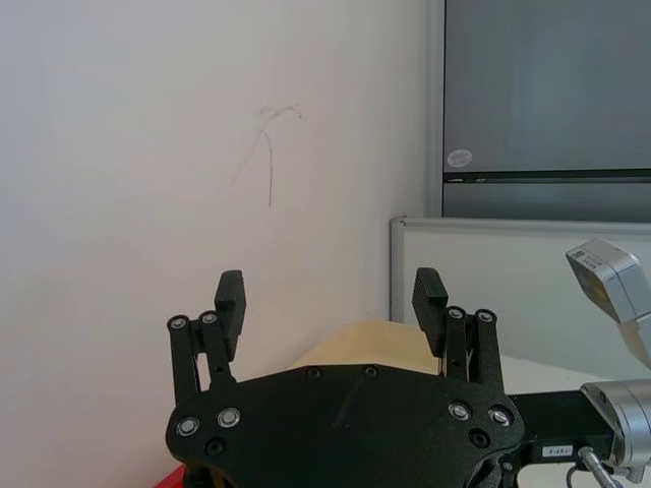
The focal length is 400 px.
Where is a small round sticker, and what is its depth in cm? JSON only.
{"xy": [460, 157], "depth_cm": 108.7}
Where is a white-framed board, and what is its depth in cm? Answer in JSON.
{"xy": [509, 285], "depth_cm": 84.8}
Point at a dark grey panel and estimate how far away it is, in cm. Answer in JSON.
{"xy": [549, 92], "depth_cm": 95.3}
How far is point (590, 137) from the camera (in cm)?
92.5
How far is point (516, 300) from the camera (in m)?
0.85
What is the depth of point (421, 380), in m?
0.11
